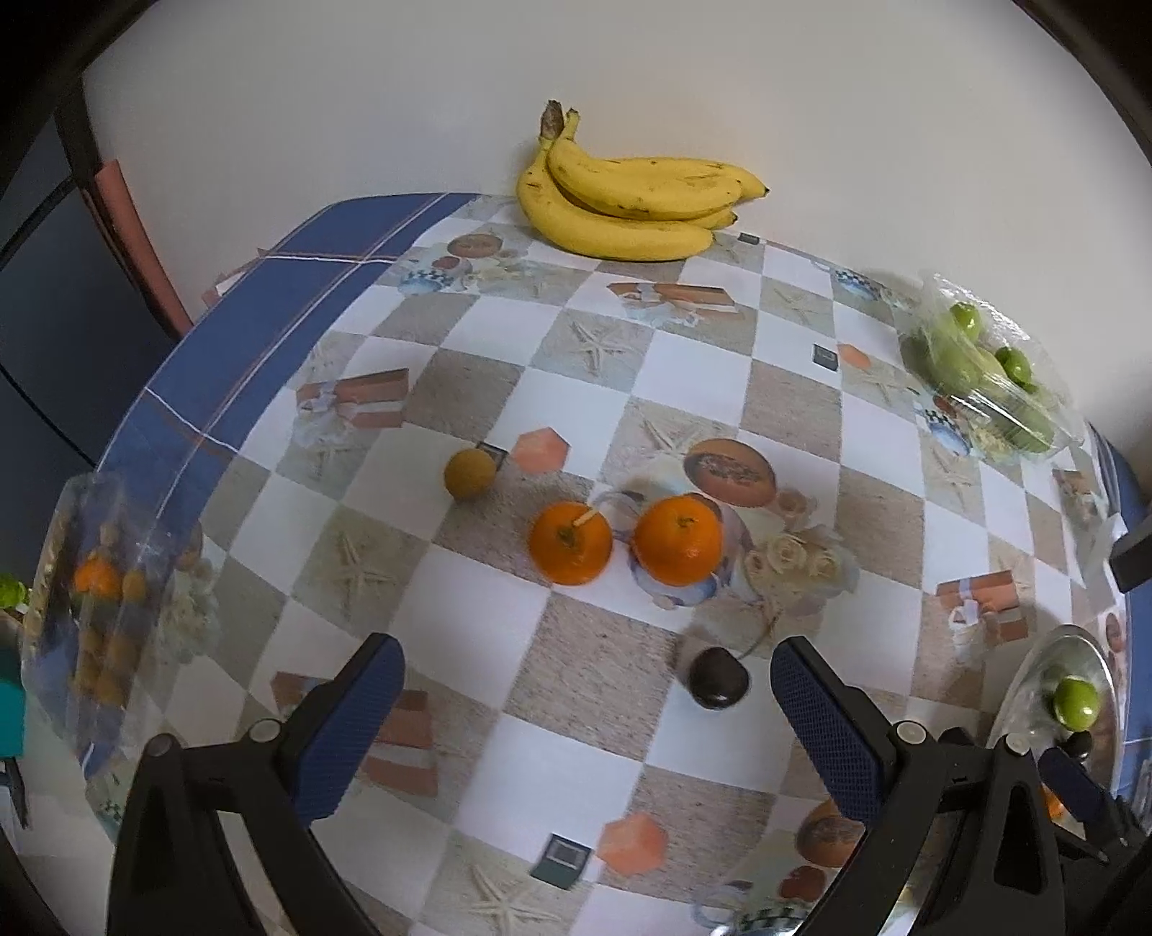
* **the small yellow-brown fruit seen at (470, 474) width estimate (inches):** 1
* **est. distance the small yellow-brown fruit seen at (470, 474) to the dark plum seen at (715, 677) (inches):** 6
